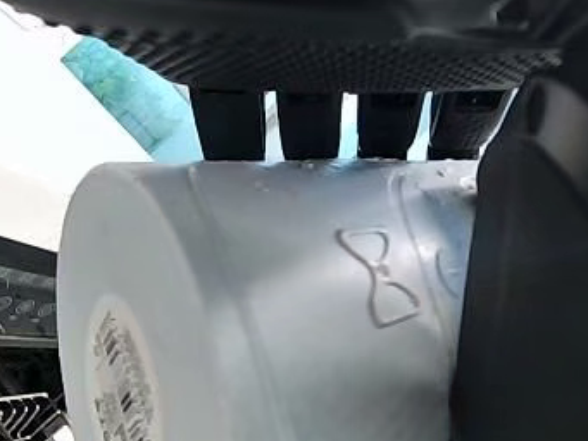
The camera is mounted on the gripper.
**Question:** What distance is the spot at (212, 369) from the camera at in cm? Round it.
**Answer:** 6 cm

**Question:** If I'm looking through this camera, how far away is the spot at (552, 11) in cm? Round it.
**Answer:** 5 cm

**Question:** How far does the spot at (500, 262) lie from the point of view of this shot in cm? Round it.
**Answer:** 6 cm

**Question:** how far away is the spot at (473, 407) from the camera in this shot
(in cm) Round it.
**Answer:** 6 cm

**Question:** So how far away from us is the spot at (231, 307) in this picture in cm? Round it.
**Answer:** 7 cm

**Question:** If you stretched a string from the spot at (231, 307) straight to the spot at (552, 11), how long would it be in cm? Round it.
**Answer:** 5 cm

